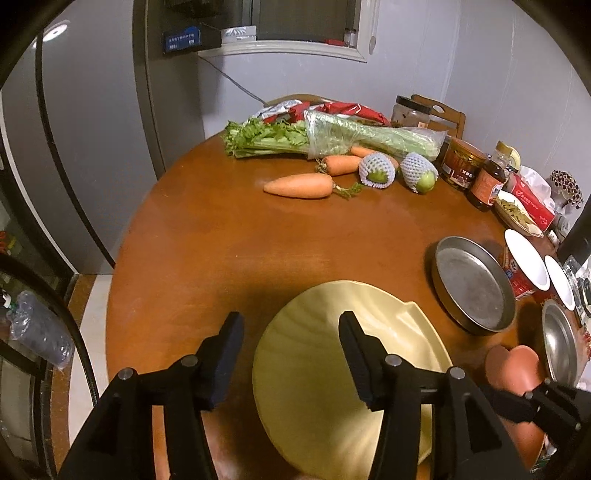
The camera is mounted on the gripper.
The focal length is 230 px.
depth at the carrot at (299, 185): 27.3 cm
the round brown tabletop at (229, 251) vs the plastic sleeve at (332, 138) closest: the round brown tabletop
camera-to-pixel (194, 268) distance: 20.7 cm
